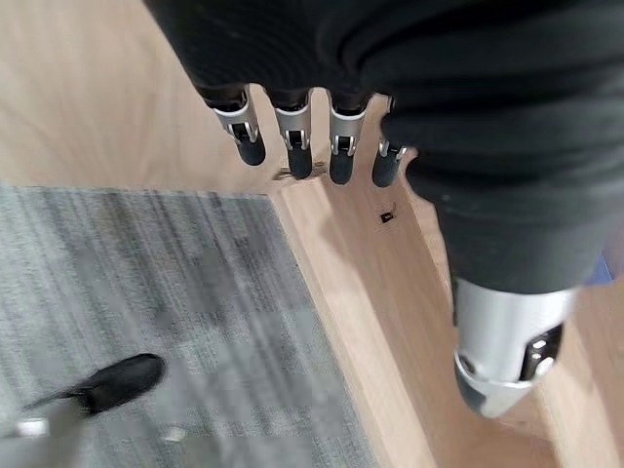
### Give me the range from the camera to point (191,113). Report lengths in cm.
31.9 centimeters.

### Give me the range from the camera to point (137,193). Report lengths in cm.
54.3 centimeters.

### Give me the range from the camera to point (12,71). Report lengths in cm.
22.9 centimeters.

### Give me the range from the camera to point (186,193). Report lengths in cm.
55.8 centimeters.

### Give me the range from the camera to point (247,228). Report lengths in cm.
62.9 centimeters.

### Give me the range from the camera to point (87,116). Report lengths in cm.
29.8 centimeters.

